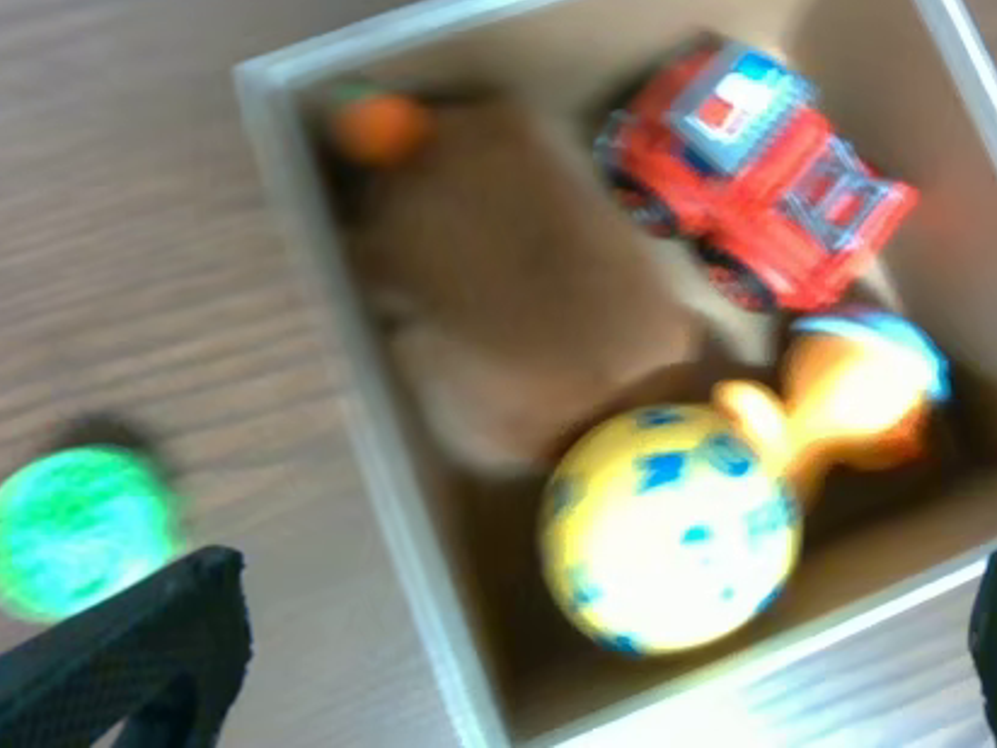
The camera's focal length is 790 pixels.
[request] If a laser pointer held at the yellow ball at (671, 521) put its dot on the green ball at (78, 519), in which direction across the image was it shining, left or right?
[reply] left
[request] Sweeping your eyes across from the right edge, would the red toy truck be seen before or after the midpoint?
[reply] before
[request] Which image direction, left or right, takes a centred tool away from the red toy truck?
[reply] left
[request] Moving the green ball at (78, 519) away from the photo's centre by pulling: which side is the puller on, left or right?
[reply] left
